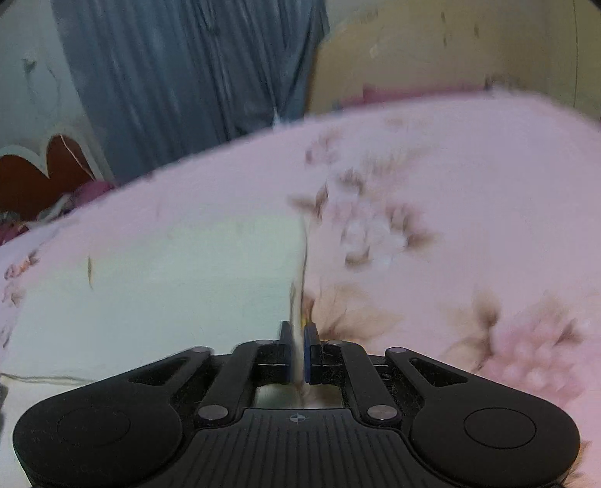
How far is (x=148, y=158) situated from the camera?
1359mm

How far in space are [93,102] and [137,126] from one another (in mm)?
322

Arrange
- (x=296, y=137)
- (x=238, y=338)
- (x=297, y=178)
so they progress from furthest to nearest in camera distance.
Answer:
(x=296, y=137)
(x=297, y=178)
(x=238, y=338)

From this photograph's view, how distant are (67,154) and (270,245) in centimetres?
171.2

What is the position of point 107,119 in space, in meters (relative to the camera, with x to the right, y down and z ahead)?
(-1.026, -0.682, 1.171)

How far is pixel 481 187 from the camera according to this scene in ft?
0.875

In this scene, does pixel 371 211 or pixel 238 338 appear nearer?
pixel 238 338

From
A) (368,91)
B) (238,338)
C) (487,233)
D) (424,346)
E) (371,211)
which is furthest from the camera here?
(368,91)

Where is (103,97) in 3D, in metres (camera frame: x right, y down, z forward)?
(-1.025, -0.787, 1.094)

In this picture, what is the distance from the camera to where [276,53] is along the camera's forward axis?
118.7cm

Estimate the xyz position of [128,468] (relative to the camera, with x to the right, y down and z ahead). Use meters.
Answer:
(-0.032, 0.041, 0.033)

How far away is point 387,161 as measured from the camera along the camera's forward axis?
1.110 feet

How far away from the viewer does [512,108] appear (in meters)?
0.425

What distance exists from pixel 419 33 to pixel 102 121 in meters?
1.782

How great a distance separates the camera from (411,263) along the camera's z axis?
215 millimetres

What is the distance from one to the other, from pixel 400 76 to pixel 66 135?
1923mm

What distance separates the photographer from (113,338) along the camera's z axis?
21.2cm

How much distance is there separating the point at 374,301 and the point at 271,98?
1399 millimetres

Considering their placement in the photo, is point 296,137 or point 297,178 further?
point 296,137

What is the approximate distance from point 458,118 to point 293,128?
0.293 meters

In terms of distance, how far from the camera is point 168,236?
30.9 centimetres

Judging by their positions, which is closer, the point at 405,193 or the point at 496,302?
the point at 496,302

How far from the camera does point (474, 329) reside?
161 mm
